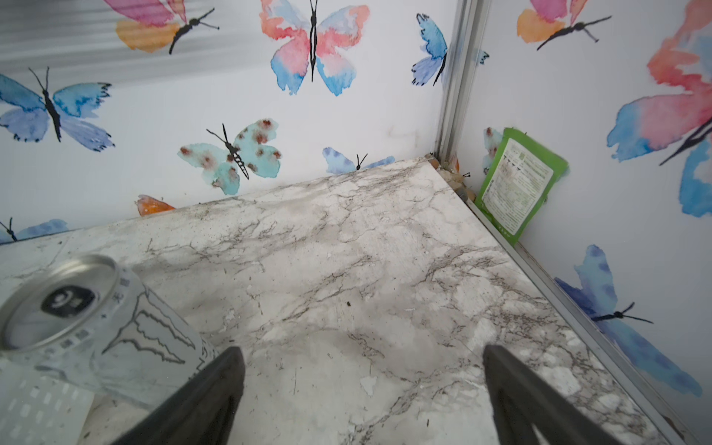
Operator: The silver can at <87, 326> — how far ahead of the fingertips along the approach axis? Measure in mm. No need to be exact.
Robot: It's 27 mm.
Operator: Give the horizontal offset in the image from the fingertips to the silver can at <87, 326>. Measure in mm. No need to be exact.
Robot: Maybe 139 mm left.
